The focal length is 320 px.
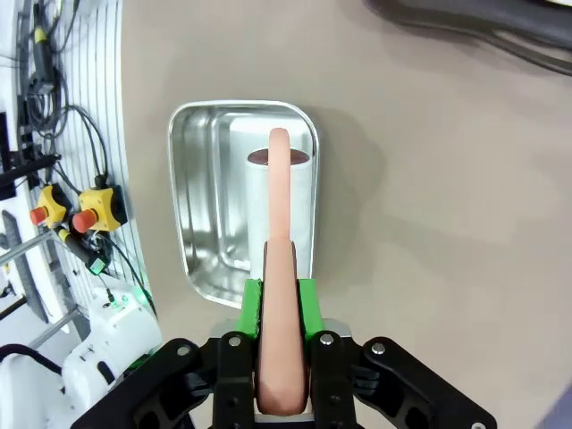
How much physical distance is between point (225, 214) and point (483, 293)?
0.892 ft

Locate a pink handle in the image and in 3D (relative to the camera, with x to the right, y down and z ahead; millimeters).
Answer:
(278,232), at (-5, 7, 162)

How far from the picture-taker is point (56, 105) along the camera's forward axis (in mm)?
559

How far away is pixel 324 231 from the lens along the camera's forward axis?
300mm

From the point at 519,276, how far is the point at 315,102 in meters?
0.250

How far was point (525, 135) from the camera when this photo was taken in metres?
0.205

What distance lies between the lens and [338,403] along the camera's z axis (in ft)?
0.261

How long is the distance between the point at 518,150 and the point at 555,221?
0.253 ft

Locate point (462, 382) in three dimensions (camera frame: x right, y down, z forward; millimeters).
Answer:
(210, 196, 314)

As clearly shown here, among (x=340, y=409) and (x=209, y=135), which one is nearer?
(x=340, y=409)

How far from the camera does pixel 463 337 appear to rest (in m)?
0.292

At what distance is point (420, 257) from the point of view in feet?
0.911

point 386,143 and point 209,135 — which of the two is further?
point 209,135

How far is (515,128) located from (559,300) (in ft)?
0.611

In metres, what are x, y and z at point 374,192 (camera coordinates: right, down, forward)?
(0.075, -0.023, 0.270)

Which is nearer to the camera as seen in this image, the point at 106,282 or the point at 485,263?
the point at 485,263

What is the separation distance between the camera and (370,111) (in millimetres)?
245

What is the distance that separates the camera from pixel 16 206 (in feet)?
2.408
